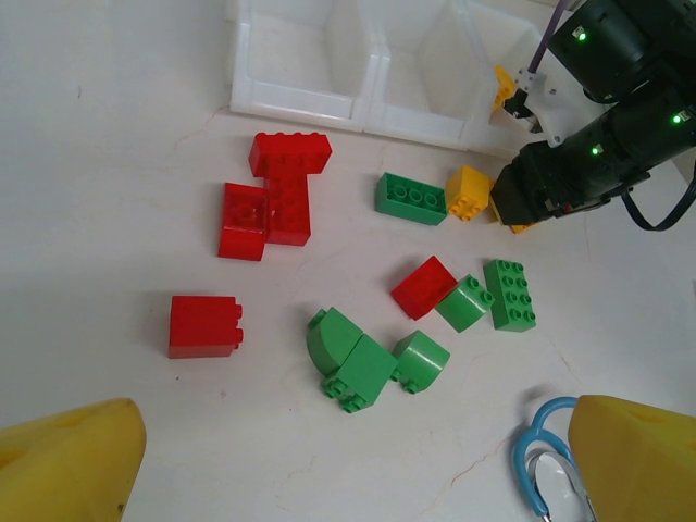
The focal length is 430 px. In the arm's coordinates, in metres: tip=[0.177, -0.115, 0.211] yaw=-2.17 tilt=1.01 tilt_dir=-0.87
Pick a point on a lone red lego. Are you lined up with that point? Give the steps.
Lone red lego: at (203, 324)
Where the gripper would land, going straight down: (225, 470)
Error right in the picture: about -0.028 m
Error up in the picture: about 0.078 m
Picture right, in the arm's axes = (cos(yaw), sin(yaw)) = (cos(-2.17), sin(-2.17)) = (-0.564, -0.826)
Picture up, in the arm's axes = (-sin(yaw), cos(yaw)) = (0.826, -0.564)
Move = error right * picture right + error up * picture up = -0.028 * (-0.564, -0.826) + 0.078 * (0.826, -0.564) = (0.080, -0.021) m
Goal = tip + move = (0.177, -0.115) + (0.080, -0.021) = (0.257, -0.136) m
Distance to move = sqrt(0.080^2 + (-0.021)^2) = 0.083 m
Lined up (within 0.02 m)? 0.083 >= 0.02, so no
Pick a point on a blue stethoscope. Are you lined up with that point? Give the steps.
Blue stethoscope: at (549, 457)
Where the gripper would land, going straight down: (225, 470)
Error right in the picture: about 0.257 m
Error up in the picture: about 0.013 m
Picture right, in the arm's axes = (cos(yaw), sin(yaw)) = (cos(-2.17), sin(-2.17)) = (-0.564, -0.826)
Picture up, in the arm's axes = (-sin(yaw), cos(yaw)) = (0.826, -0.564)
Move = error right * picture right + error up * picture up = 0.257 * (-0.564, -0.826) + 0.013 * (0.826, -0.564) = (-0.134, -0.220) m
Goal = tip + move = (0.177, -0.115) + (-0.134, -0.220) = (0.043, -0.335) m
Distance to move = sqrt((-0.134)^2 + (-0.220)^2) = 0.258 m
Lined up (within 0.02 m)? 0.258 >= 0.02, so no
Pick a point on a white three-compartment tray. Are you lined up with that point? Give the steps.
White three-compartment tray: at (306, 103)
Where the gripper would land, going straight down: (225, 470)
Error right in the picture: about 0.023 m
Error up in the picture: about 0.281 m
Picture right, in the arm's axes = (cos(yaw), sin(yaw)) = (cos(-2.17), sin(-2.17)) = (-0.564, -0.826)
Picture up, in the arm's axes = (-sin(yaw), cos(yaw)) = (0.826, -0.564)
Move = error right * picture right + error up * picture up = 0.023 * (-0.564, -0.826) + 0.281 * (0.826, -0.564) = (0.219, -0.177) m
Goal = tip + move = (0.177, -0.115) + (0.219, -0.177) = (0.396, -0.292) m
Distance to move = sqrt(0.219^2 + (-0.177)^2) = 0.282 m
Lined up (within 0.02 m)? 0.282 >= 0.02, so no
